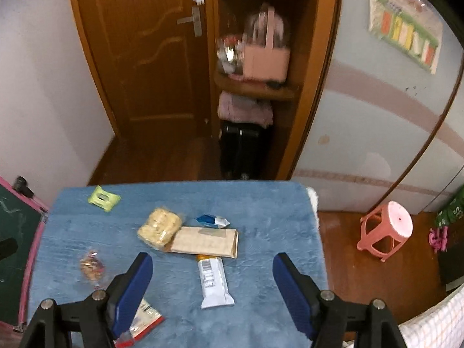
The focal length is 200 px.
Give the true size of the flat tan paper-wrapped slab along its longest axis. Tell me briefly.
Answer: Estimated 11.8 centimetres.
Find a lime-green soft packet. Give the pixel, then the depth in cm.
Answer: 103,199, 41.3 centimetres
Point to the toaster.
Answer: No toaster in view, so I can't say.
